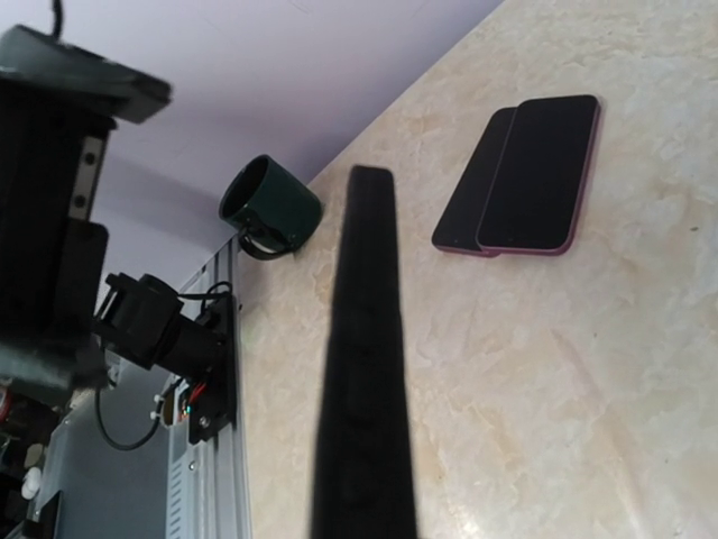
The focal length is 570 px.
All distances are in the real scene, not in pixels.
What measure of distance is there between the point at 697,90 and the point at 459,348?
252mm

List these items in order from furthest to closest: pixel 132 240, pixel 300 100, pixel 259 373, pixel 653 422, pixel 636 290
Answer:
1. pixel 132 240
2. pixel 300 100
3. pixel 259 373
4. pixel 636 290
5. pixel 653 422

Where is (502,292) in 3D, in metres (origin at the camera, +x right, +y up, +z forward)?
(0.106, -0.016, 0.401)

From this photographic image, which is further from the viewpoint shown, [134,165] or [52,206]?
[134,165]

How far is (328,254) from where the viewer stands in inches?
23.57

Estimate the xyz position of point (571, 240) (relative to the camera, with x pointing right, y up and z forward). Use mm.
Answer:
(149, 20, 376)

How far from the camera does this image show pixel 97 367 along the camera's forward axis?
19.1 centimetres

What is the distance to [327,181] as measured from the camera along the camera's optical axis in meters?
0.691

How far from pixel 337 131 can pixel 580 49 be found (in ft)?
1.130

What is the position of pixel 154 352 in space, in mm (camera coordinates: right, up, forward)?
(-205, -85, 569)

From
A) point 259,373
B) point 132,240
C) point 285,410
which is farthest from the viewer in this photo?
point 132,240

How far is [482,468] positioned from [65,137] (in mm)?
292

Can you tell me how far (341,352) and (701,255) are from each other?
0.302m

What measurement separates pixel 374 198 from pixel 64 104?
0.552 ft

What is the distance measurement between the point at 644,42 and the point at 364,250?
43.4 centimetres

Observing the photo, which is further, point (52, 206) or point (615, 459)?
point (615, 459)

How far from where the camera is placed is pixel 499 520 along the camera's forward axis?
1.012 ft

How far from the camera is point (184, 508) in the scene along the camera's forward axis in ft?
1.755

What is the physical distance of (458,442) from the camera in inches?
14.17

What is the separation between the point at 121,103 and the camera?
0.649 feet

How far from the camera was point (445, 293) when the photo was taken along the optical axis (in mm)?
442

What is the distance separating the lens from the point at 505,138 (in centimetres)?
46.7

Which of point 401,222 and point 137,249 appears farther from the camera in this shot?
point 137,249
